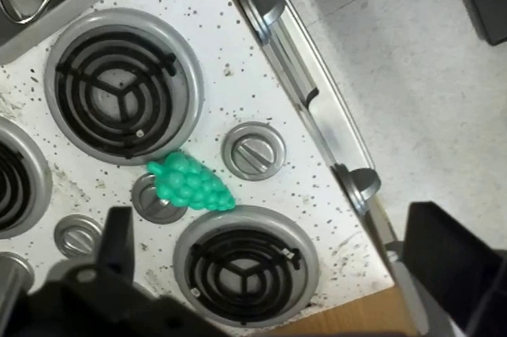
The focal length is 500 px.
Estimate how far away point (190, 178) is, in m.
0.421
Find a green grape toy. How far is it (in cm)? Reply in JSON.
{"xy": [188, 187], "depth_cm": 42.1}
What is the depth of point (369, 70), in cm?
99.2
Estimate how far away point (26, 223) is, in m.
0.487
